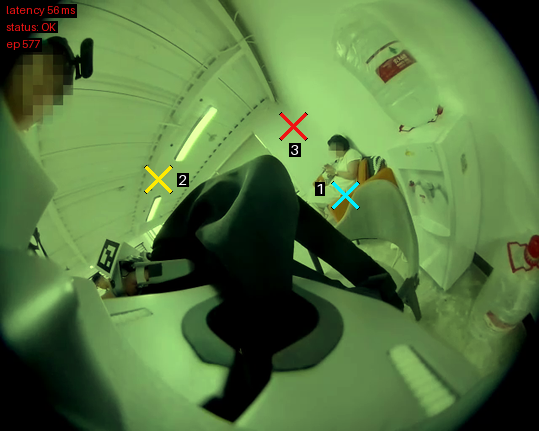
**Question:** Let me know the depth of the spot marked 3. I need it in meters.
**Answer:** 2.714 metres

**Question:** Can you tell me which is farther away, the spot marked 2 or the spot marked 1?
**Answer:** the spot marked 2

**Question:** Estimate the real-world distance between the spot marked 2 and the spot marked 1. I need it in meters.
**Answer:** 3.595 metres

